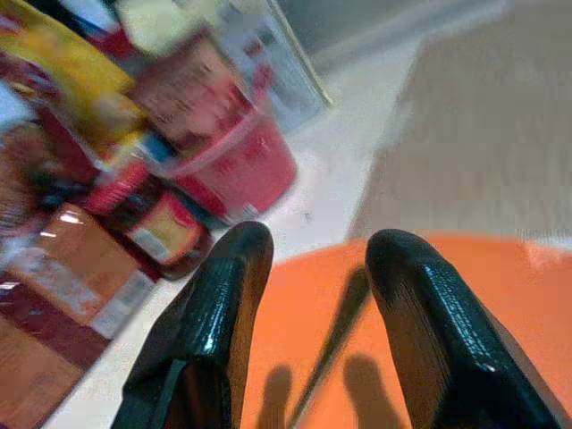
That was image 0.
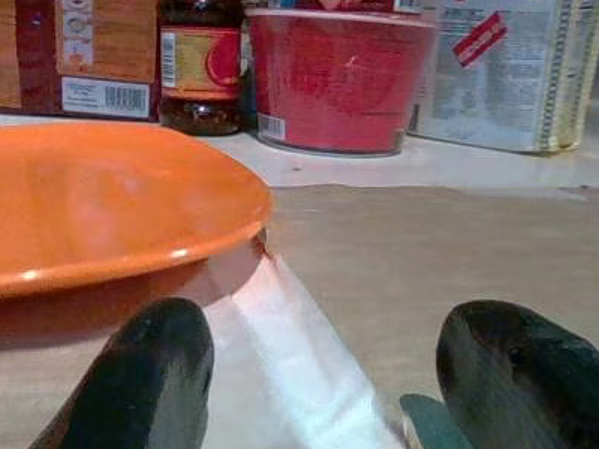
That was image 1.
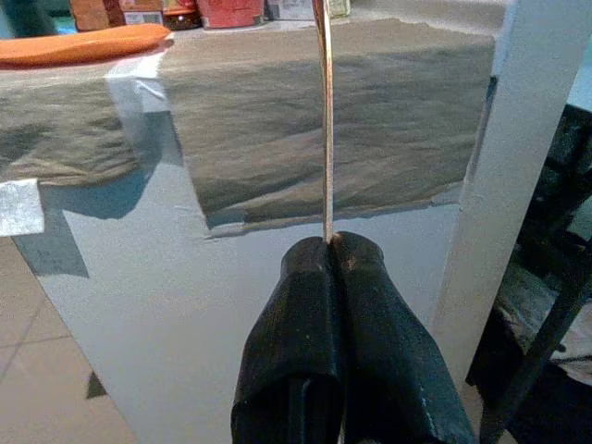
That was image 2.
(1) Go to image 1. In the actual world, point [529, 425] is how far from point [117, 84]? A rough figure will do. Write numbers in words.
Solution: Forty-two centimetres
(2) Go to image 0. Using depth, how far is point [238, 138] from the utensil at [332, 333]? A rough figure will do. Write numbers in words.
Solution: Eighteen centimetres
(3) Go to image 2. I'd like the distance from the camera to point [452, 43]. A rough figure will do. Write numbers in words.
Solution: Thirty-five centimetres
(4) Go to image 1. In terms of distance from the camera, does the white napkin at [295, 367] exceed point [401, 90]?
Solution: No
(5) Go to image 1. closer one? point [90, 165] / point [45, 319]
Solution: Point [45, 319]
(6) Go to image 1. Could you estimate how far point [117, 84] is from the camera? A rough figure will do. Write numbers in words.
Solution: Forty-five centimetres
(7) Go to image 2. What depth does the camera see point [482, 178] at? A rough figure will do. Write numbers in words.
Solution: Forty-four centimetres
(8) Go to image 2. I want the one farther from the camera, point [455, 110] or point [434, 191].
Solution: Point [434, 191]
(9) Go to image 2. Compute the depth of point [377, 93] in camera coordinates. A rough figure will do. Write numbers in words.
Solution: Thirty-five centimetres
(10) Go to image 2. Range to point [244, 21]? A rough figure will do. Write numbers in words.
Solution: Fifty-nine centimetres
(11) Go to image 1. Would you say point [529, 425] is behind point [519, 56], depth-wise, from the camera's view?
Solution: No
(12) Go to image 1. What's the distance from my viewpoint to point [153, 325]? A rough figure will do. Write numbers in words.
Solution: Nine centimetres
